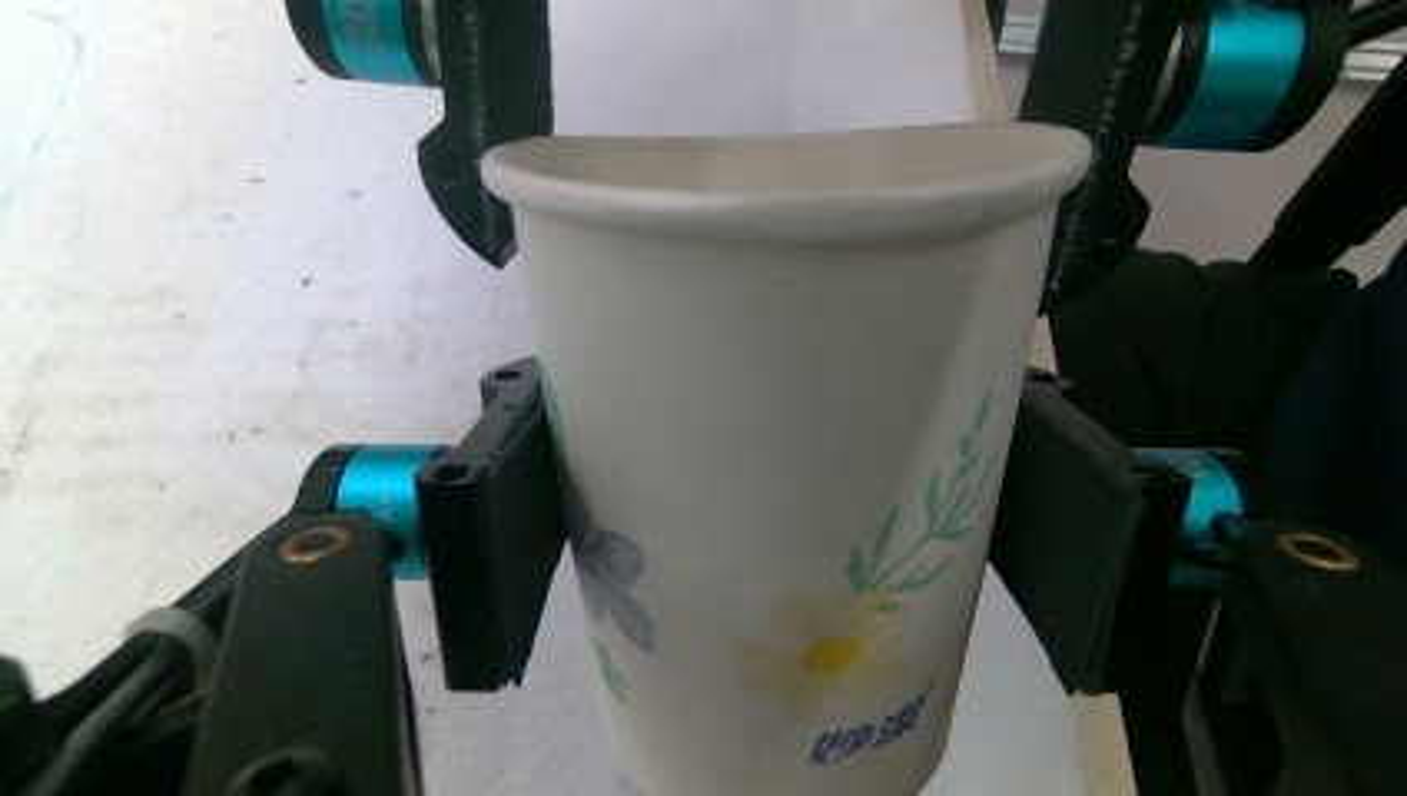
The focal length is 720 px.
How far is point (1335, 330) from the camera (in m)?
0.278
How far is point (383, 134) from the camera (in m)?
0.228
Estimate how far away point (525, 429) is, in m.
0.081
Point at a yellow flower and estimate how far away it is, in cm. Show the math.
Pixel: (834, 658)
Edge pixels: (735, 656), (890, 656)
Span in the image = 890 - 735 = 155 px
Real span ~ 1.7 cm
Depth = focal length * real span / span in the image = 720 * 1.7 / 155 = 7.9 cm
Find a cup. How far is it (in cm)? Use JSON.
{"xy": [784, 280], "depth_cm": 5.4}
